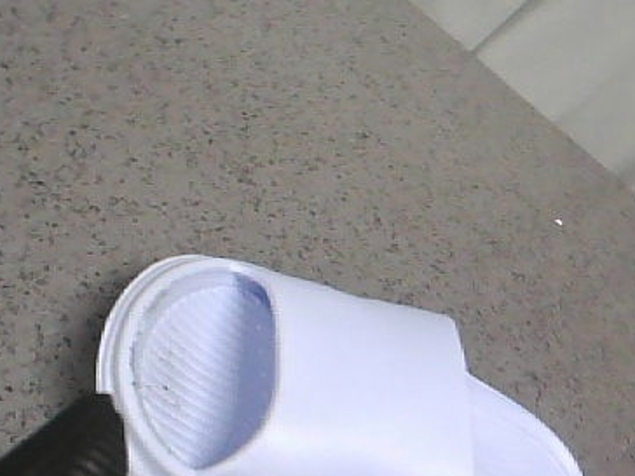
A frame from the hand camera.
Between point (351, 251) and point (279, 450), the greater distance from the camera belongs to point (351, 251).
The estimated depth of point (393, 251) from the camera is 41.8 cm.
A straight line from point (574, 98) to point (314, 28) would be 23.4 cm long.
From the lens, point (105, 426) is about 10.4 cm away.
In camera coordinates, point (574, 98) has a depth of 60.7 cm.
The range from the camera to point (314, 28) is 46.7 cm.
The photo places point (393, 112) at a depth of 47.9 cm.
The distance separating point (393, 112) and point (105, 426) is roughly 39.3 cm.
